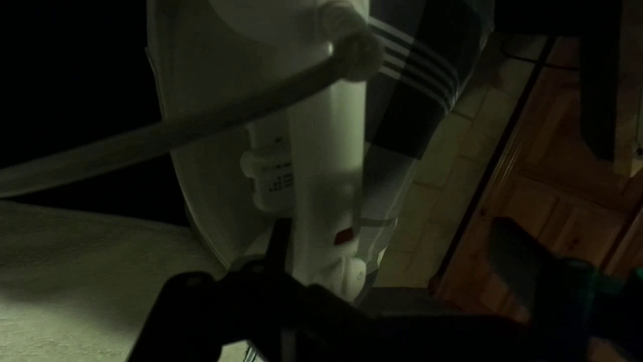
Which one is closer up, the spot at (x=562, y=94) or the spot at (x=105, y=224)?
A. the spot at (x=105, y=224)
B. the spot at (x=562, y=94)
A
What distance separates the spot at (x=113, y=268) from the camera?
A. 25 cm
B. 49 cm
A
What's the camera-distance offset of the spot at (x=476, y=187) beyond the spot at (x=616, y=198)?
A. 39 cm
B. 80 cm
A
Guess how far the spot at (x=498, y=77) is from the lens.
A. 138 cm
B. 210 cm
C. 91 cm
A
The spot at (x=618, y=144) is how far from the camera?
A. 61 cm
B. 104 cm
C. 35 cm
A
